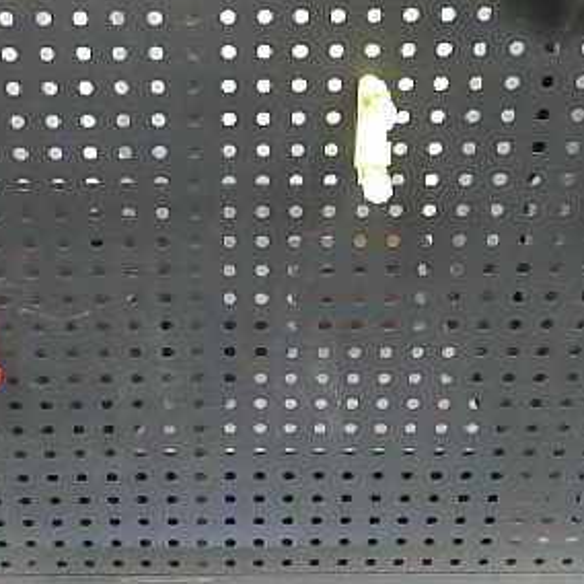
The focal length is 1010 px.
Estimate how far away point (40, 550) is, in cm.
56.9
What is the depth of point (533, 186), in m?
0.473
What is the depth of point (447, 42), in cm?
44.0
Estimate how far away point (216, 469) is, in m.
0.543
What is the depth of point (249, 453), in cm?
53.6
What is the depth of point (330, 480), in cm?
54.8
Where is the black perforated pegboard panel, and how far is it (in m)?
(48, 169), 0.464 m
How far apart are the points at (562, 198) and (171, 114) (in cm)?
18.8
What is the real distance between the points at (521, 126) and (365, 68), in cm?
7.8
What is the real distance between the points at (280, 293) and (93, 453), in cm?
13.8
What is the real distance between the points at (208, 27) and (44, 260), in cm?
13.8
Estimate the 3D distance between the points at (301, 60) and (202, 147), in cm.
6.0
